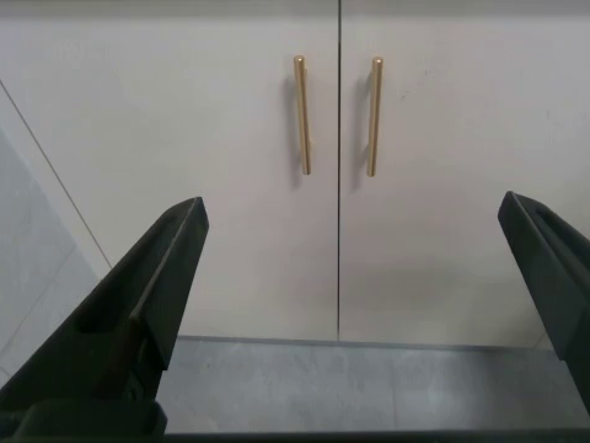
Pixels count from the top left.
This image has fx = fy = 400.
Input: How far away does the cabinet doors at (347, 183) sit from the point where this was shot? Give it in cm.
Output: 51.8 cm.
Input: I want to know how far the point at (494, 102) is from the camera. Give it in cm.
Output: 41.9 cm.
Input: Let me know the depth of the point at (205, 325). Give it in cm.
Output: 78.6 cm.
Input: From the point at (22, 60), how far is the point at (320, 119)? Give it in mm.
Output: 327 mm.
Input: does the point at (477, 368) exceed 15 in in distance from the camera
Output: Yes.
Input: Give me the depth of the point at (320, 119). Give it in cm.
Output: 45.9 cm.
